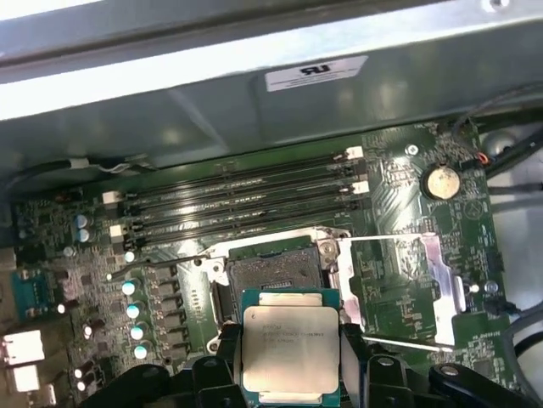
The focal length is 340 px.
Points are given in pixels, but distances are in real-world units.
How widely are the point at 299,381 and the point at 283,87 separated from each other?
12.3 centimetres

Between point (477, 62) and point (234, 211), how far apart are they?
5.72 inches

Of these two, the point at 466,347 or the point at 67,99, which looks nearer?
the point at 67,99

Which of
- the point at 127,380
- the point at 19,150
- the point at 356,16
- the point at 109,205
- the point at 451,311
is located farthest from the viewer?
the point at 109,205

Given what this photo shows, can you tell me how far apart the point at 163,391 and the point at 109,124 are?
9.3 cm

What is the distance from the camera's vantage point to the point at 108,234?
8.57 inches

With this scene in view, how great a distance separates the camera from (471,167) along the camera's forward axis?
8.28 inches

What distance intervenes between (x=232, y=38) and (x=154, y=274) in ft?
0.596

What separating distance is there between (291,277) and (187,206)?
7.9cm

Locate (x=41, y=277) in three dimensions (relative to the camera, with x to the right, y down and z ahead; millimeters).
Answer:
(-149, 45, 217)

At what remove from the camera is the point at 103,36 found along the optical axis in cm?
6.5

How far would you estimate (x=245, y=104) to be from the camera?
0.121 metres

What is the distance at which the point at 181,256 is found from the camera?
0.710 feet

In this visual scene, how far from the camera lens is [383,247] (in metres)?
0.214

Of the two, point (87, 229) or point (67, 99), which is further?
point (87, 229)

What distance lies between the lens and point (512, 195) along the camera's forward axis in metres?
0.227

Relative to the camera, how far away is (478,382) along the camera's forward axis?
0.100 m

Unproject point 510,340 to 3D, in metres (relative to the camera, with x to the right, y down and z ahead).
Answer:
(0.146, 0.080, 0.201)

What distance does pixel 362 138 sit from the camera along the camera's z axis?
0.214m

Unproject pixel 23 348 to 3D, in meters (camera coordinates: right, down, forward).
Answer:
(-0.140, 0.080, 0.190)

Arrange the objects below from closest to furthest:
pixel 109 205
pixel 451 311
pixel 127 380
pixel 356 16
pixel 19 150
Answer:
1. pixel 356 16
2. pixel 127 380
3. pixel 19 150
4. pixel 451 311
5. pixel 109 205

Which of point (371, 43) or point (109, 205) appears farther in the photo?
point (109, 205)
